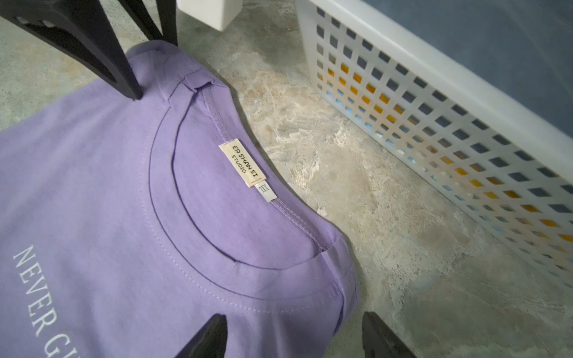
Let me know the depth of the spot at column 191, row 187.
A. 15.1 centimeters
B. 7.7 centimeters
A
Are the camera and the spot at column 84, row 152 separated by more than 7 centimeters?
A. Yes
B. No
A
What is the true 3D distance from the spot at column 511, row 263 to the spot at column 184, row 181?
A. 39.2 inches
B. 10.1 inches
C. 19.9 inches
B
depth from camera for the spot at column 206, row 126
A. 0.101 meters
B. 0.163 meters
B
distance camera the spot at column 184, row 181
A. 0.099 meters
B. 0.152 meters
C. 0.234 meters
B
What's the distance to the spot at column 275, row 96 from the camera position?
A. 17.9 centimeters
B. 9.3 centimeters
A
